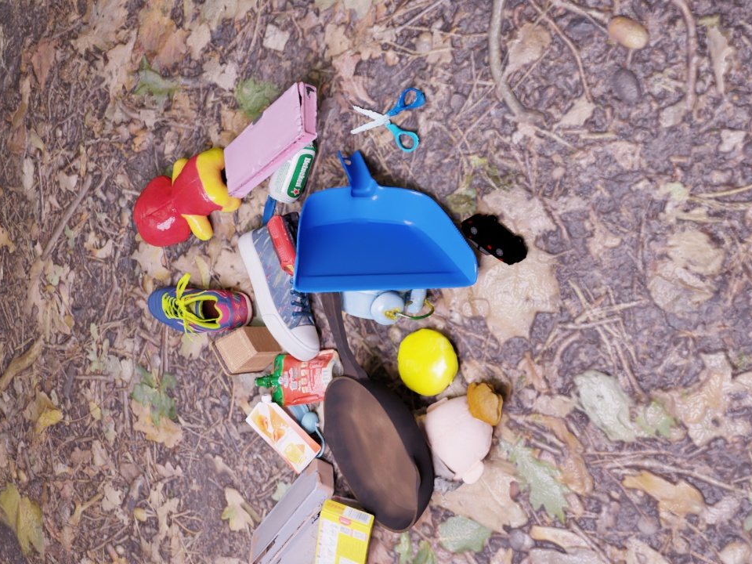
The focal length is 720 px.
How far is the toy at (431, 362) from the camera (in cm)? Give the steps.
Endpoints: (427, 328), (427, 396)
Physical size: about 9.5 cm
Size in the image = 396 - 328 = 68 px
Distance = focal length * physical size / size in the image = 720 * 9.5 / 68 = 100.6 cm
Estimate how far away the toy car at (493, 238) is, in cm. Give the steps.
Endpoints: (469, 217), (522, 260)
Physical size: about 8.9 cm
Size in the image = sqrt((522 - 469)^2 + (260 - 217)^2) = 68 px
Distance = focal length * physical size / size in the image = 720 * 8.9 / 68 = 94.2 cm
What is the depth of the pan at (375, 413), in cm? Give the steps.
Endpoints: (320, 295), (432, 493)
Physical size: about 31.7 cm
Size in the image = sqrt((432 - 320)^2 + (493 - 295)^2) = 227 px
Distance = focal length * physical size / size in the image = 720 * 31.7 / 227 = 100.5 cm
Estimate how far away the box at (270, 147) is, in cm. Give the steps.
Endpoints: (226, 182), (317, 99)
Physical size: about 18.7 cm
Size in the image = sqrt((317 - 226)^2 + (182 - 99)^2) = 123 px
Distance = focal length * physical size / size in the image = 720 * 18.7 / 123 = 109.5 cm
